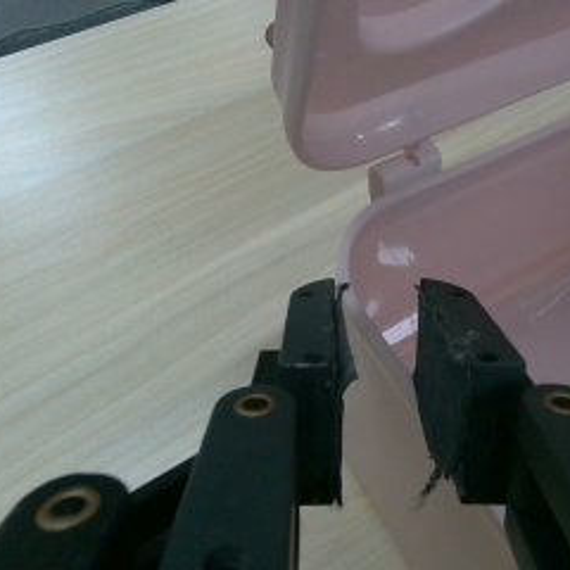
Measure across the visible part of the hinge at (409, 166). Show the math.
True span ≈ 1.9 cm
Endpoints: (368, 187), (438, 152)
Span in pixels = √((438 − 368)² + (187 − 152)²) = 78 px
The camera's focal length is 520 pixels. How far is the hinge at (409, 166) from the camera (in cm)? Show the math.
Distance from the camera = focal length × true span / span in pixels = 520 × 1.9 / 78 = 12.7 cm
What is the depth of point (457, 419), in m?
0.076
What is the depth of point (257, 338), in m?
0.249
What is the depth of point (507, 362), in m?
0.073
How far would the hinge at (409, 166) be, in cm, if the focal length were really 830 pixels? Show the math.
Distance from the camera = focal length × true span / span in pixels = 830 × 1.9 / 78 = 20.2 cm
